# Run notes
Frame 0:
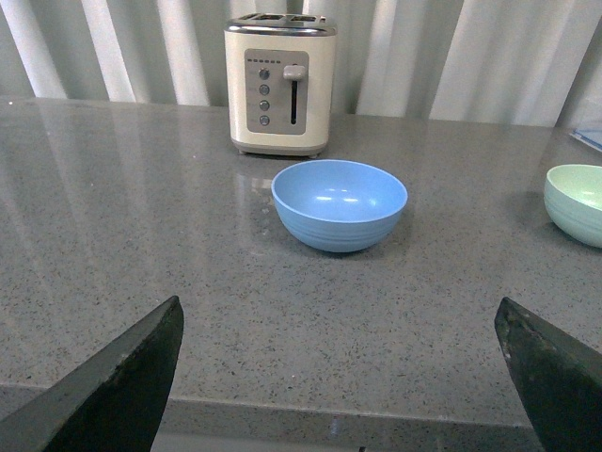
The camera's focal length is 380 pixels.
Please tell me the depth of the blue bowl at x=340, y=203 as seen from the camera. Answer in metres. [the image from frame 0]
Roughly 0.438 metres.
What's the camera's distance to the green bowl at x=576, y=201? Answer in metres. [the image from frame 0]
Roughly 0.377 metres.
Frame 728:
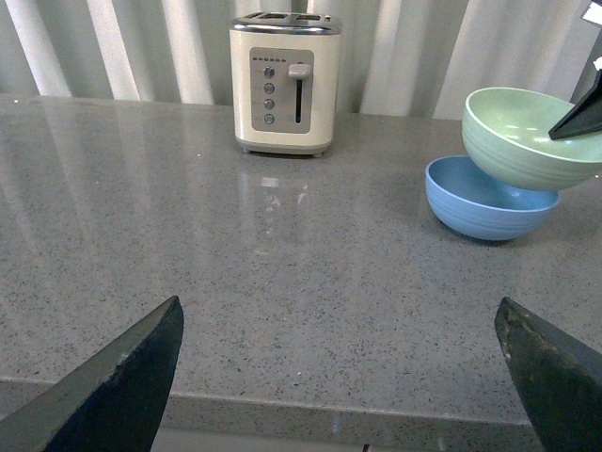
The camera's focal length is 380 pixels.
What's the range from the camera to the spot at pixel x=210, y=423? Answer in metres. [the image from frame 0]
Roughly 0.244 metres.
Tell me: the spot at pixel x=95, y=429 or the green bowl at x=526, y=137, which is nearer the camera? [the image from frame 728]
The spot at pixel x=95, y=429.
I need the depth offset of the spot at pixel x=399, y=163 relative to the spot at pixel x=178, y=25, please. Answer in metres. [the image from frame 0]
Roughly -0.153 metres.
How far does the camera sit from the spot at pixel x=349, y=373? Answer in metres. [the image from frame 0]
Roughly 0.258 metres.
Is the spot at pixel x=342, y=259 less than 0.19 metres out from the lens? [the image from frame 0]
Nope.
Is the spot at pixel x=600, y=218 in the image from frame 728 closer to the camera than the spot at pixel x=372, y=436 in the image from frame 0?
Nope.
